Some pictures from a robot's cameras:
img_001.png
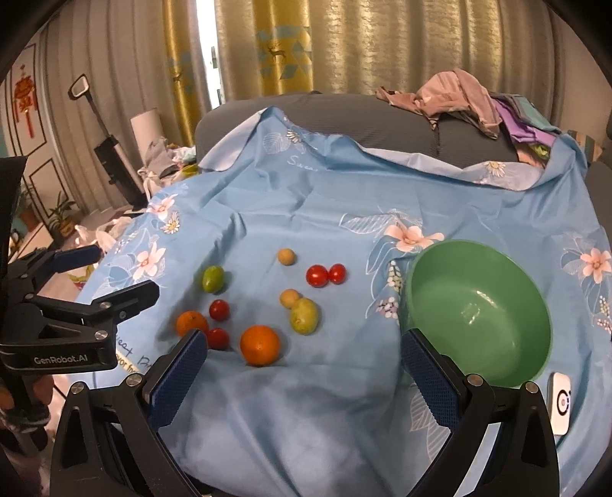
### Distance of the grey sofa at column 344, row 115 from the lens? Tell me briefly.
Depth: 55.3 cm.

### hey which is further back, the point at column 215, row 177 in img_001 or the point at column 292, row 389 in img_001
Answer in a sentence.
That would be the point at column 215, row 177 in img_001.

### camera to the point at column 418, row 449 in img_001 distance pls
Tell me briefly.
Somewhere near 15.8 cm.

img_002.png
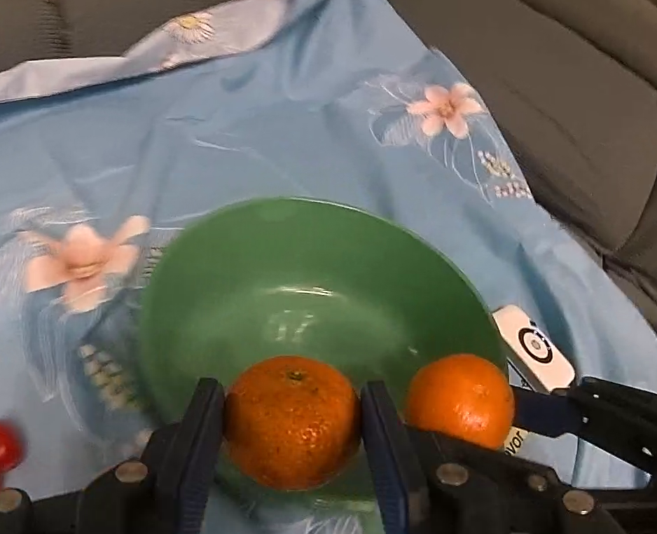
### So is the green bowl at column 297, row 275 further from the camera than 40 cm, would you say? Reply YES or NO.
NO

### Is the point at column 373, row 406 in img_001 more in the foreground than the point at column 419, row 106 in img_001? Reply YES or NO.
YES

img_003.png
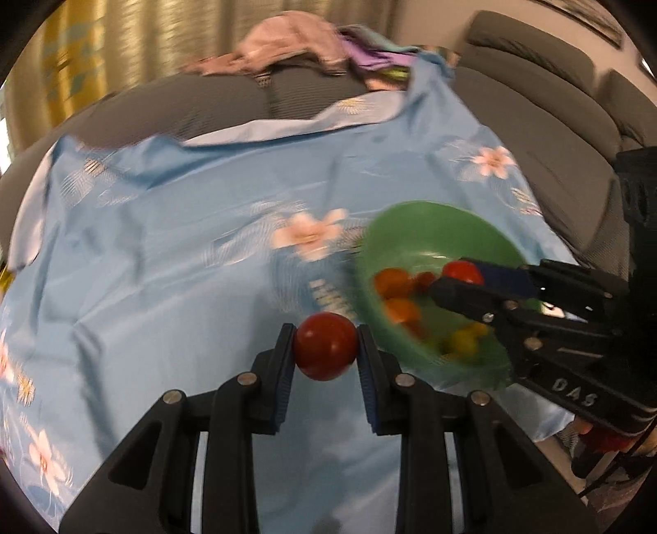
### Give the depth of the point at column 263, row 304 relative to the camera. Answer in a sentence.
The depth is 25.8 cm.

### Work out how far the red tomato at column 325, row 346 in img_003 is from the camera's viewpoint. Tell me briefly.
Roughly 9.8 cm.

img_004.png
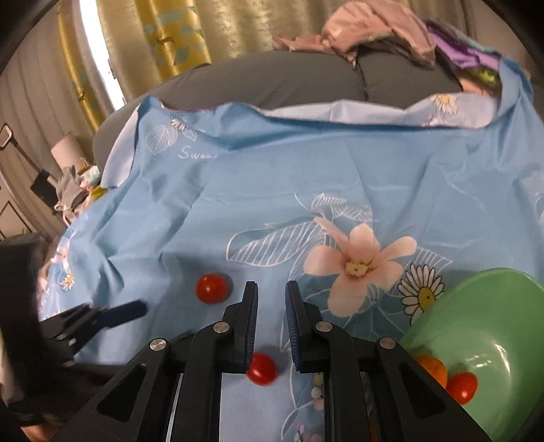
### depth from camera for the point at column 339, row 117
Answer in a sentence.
Its depth is about 34.4 cm.

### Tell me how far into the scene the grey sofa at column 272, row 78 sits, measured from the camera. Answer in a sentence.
The grey sofa at column 272, row 78 sits about 34.1 cm away.

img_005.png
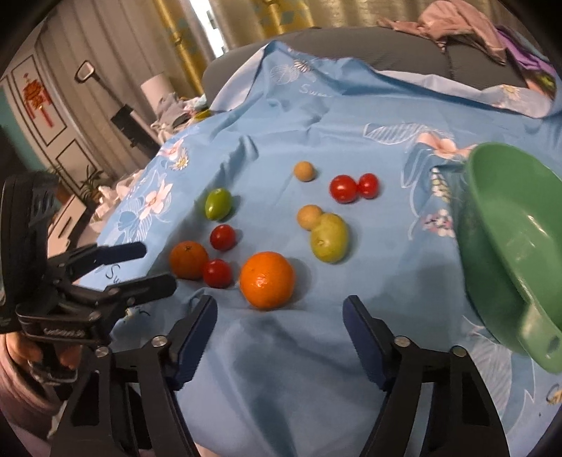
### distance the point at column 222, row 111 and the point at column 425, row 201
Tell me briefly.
66.0 cm or so.

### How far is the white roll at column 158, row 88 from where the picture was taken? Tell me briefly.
Looks like 79.6 cm.

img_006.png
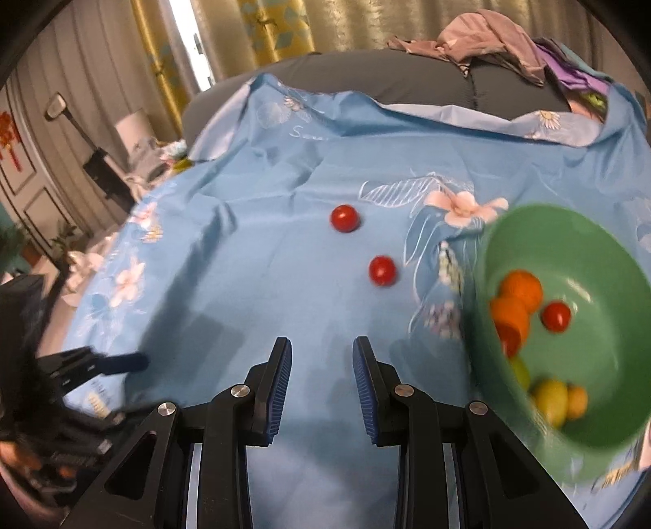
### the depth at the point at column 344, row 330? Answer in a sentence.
It's roughly 20.5 cm from the lens.

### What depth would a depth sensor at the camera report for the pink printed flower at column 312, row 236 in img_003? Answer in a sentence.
The camera is 30.5 cm from the pink printed flower at column 312, row 236 in img_003.

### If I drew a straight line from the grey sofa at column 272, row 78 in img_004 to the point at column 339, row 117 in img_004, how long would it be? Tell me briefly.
Around 15.8 cm.

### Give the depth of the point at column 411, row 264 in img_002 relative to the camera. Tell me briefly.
Looks like 29.8 cm.

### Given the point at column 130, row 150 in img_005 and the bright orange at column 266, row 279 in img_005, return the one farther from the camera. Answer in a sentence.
The point at column 130, row 150 in img_005 sits farther back.

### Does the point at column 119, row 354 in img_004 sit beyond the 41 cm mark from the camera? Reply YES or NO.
NO

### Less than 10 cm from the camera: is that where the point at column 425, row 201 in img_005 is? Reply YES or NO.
NO

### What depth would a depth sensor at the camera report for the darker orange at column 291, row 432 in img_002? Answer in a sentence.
Its depth is about 10.3 cm.

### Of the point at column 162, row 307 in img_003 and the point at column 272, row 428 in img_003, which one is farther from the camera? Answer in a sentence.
I think the point at column 162, row 307 in img_003.

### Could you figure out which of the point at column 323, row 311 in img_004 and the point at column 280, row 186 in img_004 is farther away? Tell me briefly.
Probably the point at column 280, row 186 in img_004.

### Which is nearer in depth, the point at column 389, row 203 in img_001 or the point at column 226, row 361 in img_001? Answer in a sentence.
It looks like the point at column 226, row 361 in img_001 is nearer.

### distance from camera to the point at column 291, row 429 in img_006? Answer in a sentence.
That's 15.8 cm.

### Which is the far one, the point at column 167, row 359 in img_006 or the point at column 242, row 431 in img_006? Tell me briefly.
Farther: the point at column 167, row 359 in img_006

